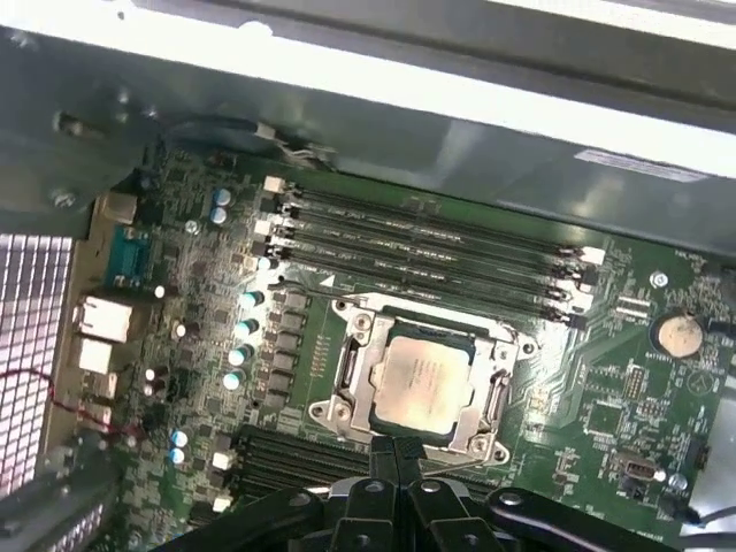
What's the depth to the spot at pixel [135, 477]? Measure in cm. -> 24.4 centimeters
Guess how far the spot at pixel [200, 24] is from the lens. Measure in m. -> 0.075 meters
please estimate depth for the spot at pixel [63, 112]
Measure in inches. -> 5.5 inches
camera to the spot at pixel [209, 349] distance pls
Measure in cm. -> 23.6 centimeters
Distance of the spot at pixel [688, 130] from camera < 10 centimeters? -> Yes
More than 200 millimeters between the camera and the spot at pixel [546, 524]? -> No
